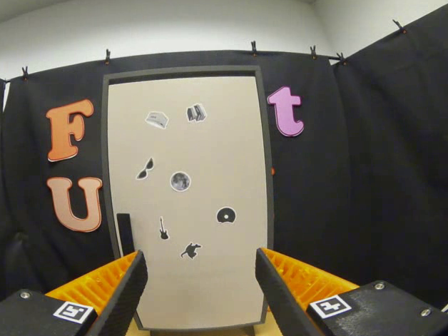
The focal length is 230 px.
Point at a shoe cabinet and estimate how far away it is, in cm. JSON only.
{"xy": [188, 197], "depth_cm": 49.3}
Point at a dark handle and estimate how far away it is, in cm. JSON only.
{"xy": [125, 232], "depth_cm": 46.5}
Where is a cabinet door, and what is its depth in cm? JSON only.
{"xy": [188, 282], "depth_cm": 48.3}
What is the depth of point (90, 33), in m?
1.49
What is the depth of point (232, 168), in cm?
49.5
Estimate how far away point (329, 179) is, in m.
1.05
